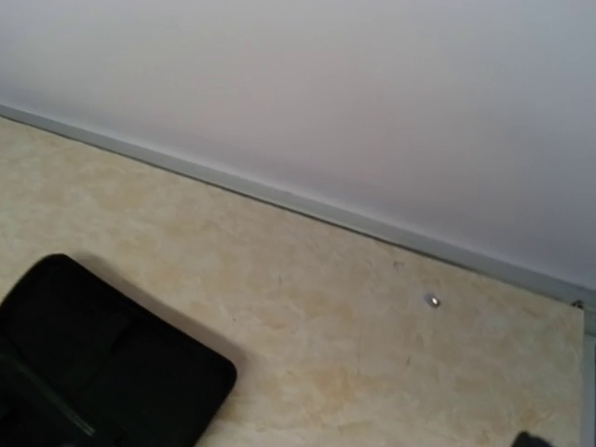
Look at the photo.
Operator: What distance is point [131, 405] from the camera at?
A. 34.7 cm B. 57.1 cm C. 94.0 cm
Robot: A
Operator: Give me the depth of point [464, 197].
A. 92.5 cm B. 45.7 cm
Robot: B
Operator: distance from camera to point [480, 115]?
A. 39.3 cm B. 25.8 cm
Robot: A
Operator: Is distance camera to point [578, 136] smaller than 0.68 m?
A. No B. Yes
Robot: B
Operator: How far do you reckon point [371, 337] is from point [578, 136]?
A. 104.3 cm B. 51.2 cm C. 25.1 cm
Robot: C
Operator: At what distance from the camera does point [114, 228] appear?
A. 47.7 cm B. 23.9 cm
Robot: A
